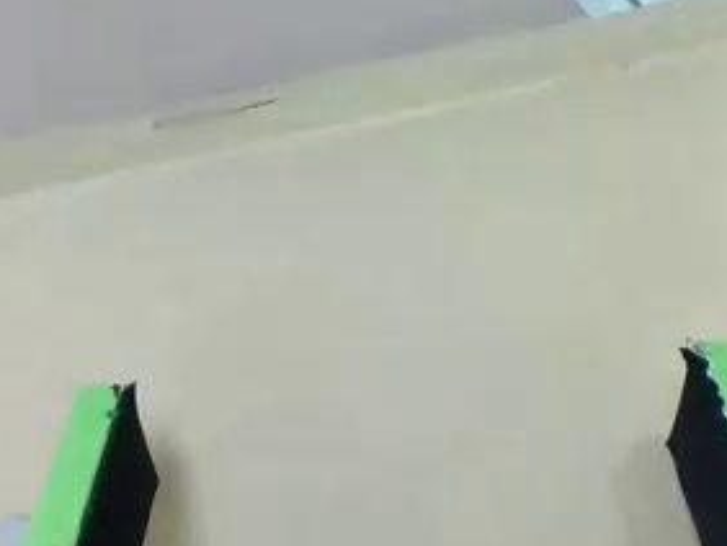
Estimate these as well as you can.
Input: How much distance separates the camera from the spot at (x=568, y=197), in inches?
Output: 6.5
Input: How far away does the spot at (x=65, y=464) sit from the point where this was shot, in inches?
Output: 4.7
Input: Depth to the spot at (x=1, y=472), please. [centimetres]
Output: 14.8
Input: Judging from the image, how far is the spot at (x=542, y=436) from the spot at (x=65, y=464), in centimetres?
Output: 7.1
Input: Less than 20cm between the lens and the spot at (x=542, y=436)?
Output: Yes
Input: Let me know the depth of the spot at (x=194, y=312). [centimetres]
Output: 16.2
